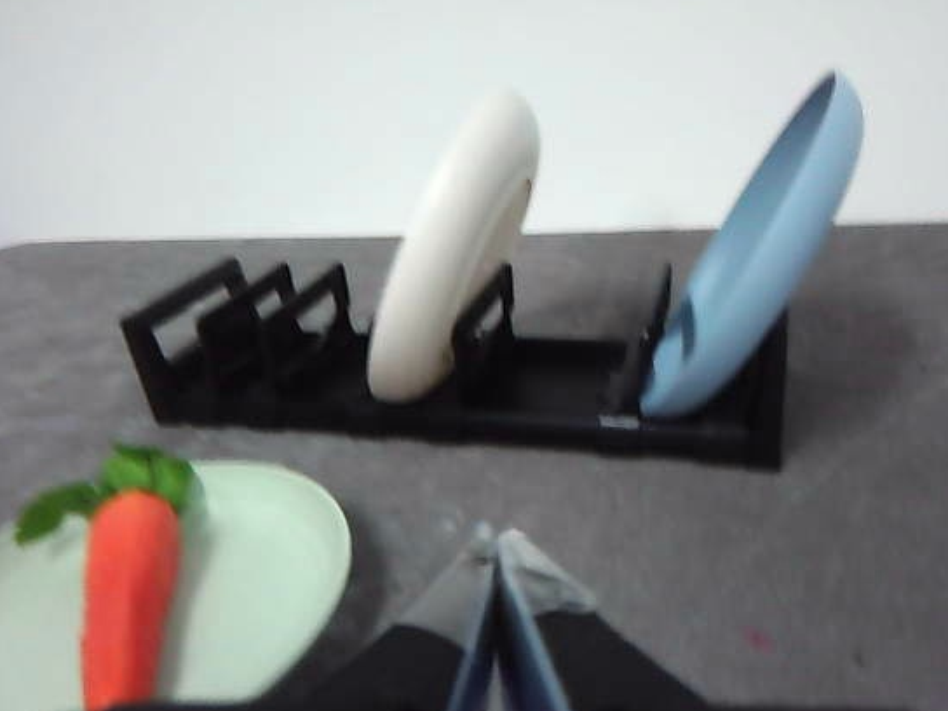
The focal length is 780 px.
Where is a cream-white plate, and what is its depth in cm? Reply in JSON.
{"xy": [450, 248], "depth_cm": 38.6}
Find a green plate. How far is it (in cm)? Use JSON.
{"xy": [260, 570], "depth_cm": 38.4}
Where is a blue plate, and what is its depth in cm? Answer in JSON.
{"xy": [755, 248], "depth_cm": 33.3}
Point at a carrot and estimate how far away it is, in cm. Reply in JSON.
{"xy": [128, 596], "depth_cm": 33.5}
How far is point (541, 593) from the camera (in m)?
0.106
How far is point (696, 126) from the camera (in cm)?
72.2
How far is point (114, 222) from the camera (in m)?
0.940
